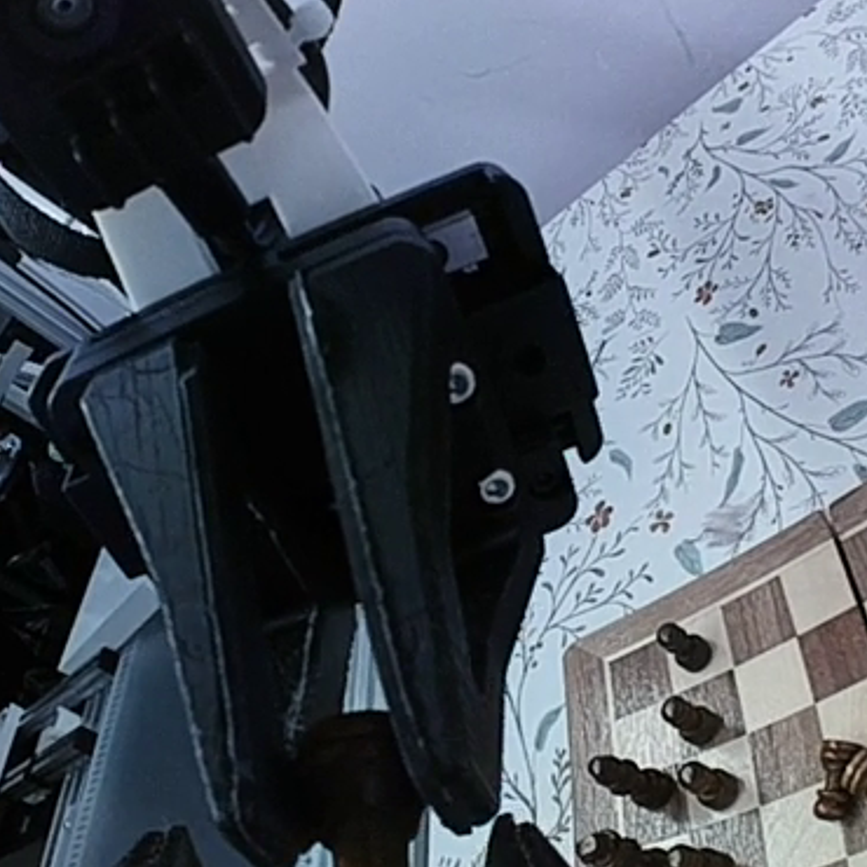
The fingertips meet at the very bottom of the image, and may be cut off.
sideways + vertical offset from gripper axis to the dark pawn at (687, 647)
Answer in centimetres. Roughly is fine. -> 15 centimetres to the right and 11 centimetres down
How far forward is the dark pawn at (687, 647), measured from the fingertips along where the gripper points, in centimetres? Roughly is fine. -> About 17 centimetres
